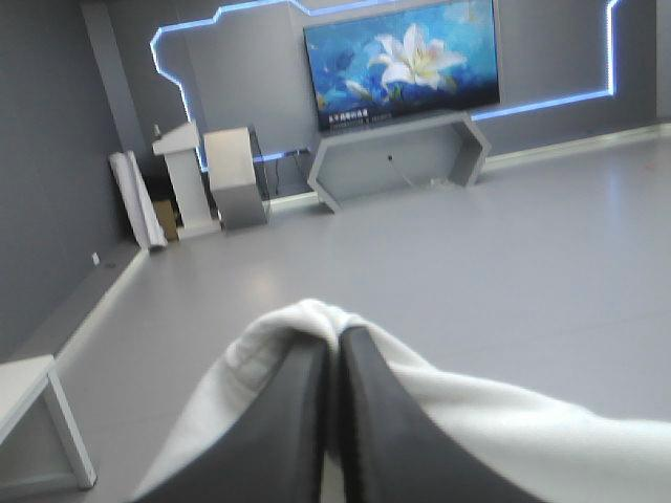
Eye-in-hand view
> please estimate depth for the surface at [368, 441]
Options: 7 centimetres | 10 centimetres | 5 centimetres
7 centimetres
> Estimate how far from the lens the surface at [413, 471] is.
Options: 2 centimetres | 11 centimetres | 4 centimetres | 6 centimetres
6 centimetres
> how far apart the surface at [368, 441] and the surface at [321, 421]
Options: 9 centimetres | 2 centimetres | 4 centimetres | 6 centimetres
2 centimetres
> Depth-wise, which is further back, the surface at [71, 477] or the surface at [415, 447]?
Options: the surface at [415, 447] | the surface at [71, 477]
the surface at [71, 477]
